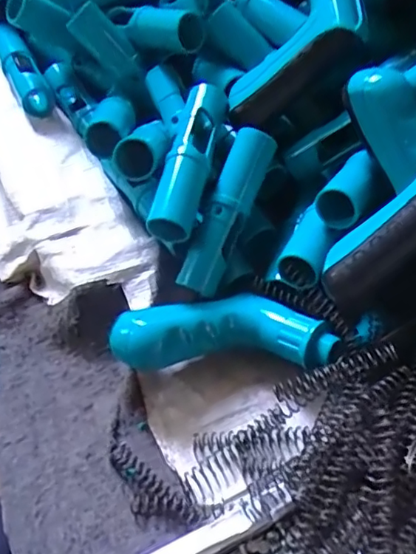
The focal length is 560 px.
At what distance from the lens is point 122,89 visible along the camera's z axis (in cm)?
48.6

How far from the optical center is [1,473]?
1.138ft

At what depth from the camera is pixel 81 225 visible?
1.403ft

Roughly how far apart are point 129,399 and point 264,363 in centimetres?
9.3

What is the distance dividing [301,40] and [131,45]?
0.501 ft

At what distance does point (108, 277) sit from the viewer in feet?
1.307

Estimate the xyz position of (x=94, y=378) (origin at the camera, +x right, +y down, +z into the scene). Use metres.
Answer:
(-0.077, 0.070, 0.388)

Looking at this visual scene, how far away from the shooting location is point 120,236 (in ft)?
1.368

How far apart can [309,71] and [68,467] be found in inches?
12.09

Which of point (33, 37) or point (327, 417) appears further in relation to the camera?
point (33, 37)

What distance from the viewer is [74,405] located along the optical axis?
37.5cm

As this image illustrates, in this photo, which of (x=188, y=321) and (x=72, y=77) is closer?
(x=188, y=321)

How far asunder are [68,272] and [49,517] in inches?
6.28

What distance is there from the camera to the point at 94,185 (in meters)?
0.449

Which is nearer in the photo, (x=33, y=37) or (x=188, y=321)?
(x=188, y=321)

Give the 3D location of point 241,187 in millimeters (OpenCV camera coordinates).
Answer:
(23, -62, 389)

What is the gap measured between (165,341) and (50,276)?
11.1 cm

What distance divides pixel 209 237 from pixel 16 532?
0.215 meters

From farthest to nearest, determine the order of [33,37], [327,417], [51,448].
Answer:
[33,37] → [51,448] → [327,417]

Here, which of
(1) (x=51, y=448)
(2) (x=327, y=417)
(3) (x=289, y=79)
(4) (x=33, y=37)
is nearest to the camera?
(2) (x=327, y=417)

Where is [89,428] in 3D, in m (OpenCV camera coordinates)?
(-0.076, 0.098, 0.364)

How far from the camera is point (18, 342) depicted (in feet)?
1.327

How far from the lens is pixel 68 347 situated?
15.69 inches
